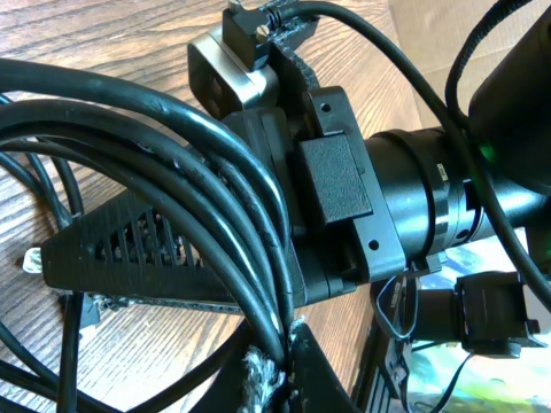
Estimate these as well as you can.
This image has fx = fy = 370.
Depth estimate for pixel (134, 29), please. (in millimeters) 216 mm
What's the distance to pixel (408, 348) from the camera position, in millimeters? 433 mm
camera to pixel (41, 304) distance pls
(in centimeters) 15.5 cm
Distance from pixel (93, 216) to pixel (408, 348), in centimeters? 41.4 cm
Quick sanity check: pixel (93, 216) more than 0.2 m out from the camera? no
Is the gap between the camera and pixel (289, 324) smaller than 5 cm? no
